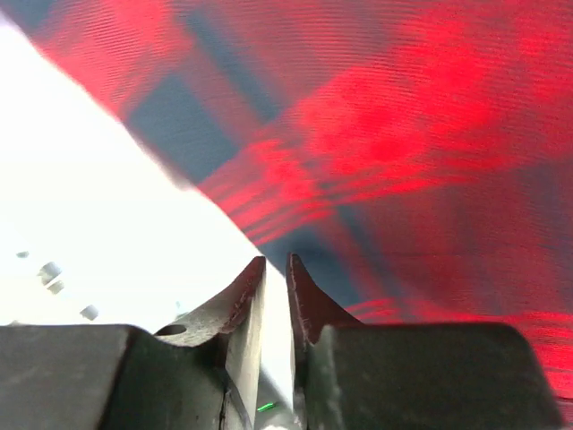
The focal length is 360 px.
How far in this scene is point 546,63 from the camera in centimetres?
7.3

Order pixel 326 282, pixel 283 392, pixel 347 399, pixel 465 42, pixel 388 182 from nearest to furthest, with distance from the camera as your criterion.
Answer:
1. pixel 347 399
2. pixel 465 42
3. pixel 388 182
4. pixel 326 282
5. pixel 283 392

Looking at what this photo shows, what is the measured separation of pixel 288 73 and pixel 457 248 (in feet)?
0.255

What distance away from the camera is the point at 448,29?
7.6 centimetres

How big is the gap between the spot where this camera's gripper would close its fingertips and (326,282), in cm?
2.4

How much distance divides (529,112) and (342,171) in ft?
0.172

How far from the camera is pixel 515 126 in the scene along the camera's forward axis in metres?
0.084

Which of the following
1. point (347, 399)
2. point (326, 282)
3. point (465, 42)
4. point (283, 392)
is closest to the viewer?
point (347, 399)

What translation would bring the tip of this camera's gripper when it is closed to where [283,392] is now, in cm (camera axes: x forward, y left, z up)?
(18.2, 0.4, -15.1)

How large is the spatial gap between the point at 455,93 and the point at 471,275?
6.6cm

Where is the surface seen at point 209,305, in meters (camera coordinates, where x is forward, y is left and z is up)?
(0.089, 0.022, -0.023)

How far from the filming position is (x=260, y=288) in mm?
122

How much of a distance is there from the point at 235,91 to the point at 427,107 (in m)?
0.059

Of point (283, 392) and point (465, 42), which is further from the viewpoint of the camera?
point (283, 392)

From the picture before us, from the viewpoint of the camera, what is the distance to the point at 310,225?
0.450 feet

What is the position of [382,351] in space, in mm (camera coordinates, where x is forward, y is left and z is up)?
(30, -8, -12)

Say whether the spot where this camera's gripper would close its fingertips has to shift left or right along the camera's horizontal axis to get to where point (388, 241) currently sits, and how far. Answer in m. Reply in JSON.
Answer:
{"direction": "right", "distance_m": 0.040}

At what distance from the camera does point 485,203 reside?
0.100 meters

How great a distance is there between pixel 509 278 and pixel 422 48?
0.080 meters

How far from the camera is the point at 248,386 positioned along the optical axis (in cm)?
9.1

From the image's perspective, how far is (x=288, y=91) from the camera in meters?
0.102

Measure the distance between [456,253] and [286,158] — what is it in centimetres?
6.6

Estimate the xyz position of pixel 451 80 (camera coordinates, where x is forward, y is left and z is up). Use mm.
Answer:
(83, -38, 33)

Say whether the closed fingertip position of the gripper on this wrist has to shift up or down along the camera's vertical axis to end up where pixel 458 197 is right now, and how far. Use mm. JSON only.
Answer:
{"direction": "up", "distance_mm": 25}

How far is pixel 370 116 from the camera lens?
3.85 inches

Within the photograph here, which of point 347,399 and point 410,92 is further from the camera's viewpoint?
point 410,92

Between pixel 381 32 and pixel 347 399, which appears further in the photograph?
pixel 381 32
